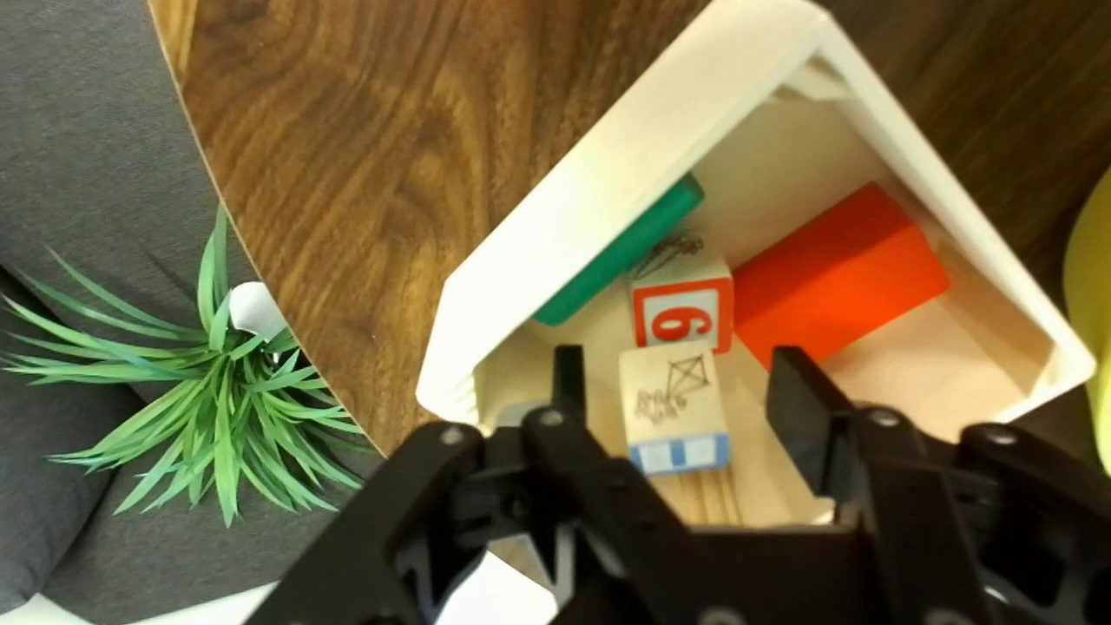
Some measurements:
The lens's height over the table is nineteen centimetres.
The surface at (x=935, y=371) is four centimetres above the table.
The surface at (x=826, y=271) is three centimetres above the table.
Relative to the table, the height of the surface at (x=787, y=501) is five centimetres.
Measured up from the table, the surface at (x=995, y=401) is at six centimetres.
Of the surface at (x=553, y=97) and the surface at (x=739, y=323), the surface at (x=553, y=97) is lower.
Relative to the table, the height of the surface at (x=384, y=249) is zero centimetres.
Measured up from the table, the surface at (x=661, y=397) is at five centimetres.
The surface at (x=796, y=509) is six centimetres above the table.
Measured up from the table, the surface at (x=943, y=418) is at five centimetres.
